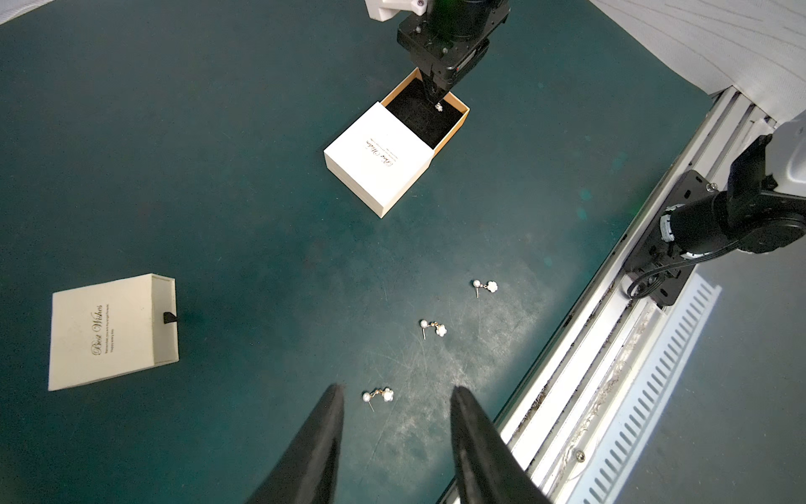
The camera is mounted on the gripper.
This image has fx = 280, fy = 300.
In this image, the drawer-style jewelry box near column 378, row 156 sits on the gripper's left.
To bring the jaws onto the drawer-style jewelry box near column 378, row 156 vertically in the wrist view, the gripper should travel 0.026 meters up.
